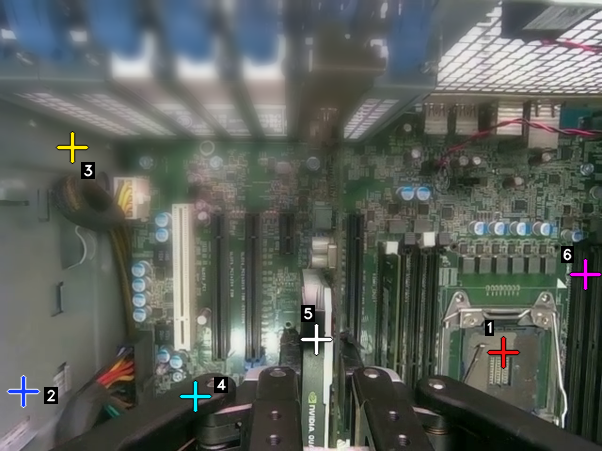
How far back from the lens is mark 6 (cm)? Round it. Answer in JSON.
{"value_cm": 23}
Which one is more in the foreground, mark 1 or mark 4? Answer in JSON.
{"value": "mark 4"}
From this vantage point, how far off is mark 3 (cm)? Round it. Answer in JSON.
{"value_cm": 18}
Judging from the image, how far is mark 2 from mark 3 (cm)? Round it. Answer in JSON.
{"value_cm": 11}
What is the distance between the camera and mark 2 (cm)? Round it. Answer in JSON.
{"value_cm": 15}
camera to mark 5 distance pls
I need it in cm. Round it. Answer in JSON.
{"value_cm": 13}
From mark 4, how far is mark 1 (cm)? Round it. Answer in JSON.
{"value_cm": 21}
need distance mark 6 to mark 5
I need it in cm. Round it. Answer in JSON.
{"value_cm": 20}
